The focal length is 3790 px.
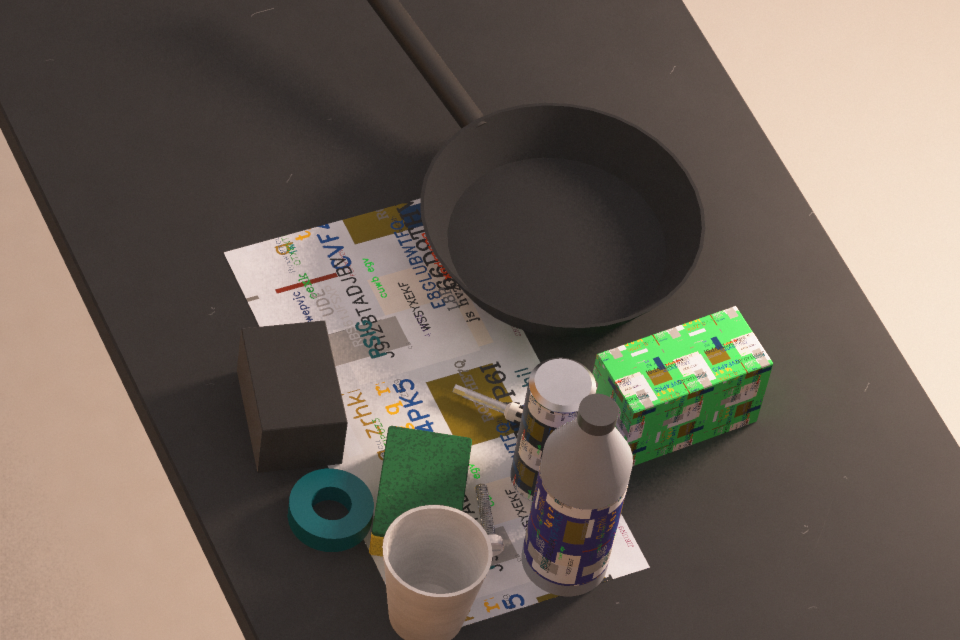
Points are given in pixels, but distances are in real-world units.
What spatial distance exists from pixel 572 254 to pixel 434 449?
10.26 inches

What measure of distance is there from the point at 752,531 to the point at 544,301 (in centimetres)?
27.2

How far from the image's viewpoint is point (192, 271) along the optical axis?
3137mm

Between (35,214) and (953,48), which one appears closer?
(35,214)

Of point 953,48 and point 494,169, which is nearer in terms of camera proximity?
point 494,169

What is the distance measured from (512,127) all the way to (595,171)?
8.2 cm

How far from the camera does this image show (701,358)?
3.04 meters

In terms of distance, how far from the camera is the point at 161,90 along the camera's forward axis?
3.25 m

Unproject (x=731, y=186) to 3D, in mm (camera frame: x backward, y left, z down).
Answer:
(-3255, -216, -115)

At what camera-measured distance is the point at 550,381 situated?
9.649 feet

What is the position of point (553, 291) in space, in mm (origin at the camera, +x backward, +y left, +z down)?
(-3160, -61, -24)

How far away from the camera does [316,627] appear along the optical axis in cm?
294.1

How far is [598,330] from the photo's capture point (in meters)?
3.12

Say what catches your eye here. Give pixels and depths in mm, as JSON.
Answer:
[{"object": "cup", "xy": [433, 570], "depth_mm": 2961}, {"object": "pan", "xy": [552, 207], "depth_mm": 3214}]

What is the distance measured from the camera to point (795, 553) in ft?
9.95

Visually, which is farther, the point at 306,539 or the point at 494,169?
the point at 494,169

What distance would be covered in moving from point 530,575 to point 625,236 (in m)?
0.36

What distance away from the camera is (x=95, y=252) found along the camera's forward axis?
313.8 cm
